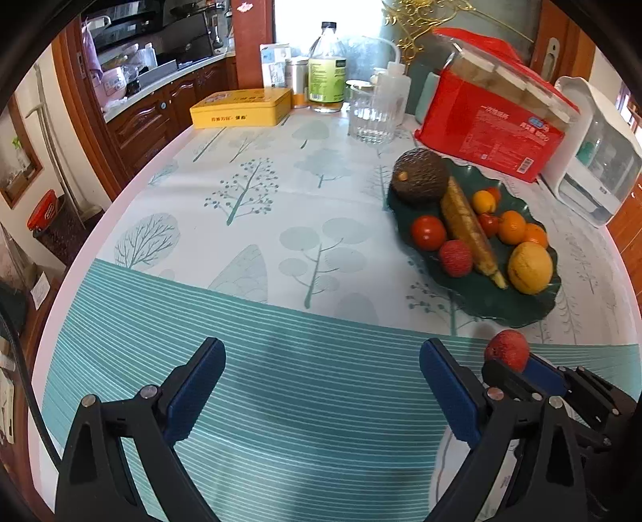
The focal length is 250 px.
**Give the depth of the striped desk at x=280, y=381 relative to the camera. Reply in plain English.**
About 162mm from the camera.

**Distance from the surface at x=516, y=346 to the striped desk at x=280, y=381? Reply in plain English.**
About 166mm.

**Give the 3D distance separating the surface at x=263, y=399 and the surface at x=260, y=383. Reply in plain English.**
Somewhere around 12mm.

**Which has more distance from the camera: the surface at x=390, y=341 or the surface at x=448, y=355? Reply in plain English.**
The surface at x=390, y=341, I'd say.

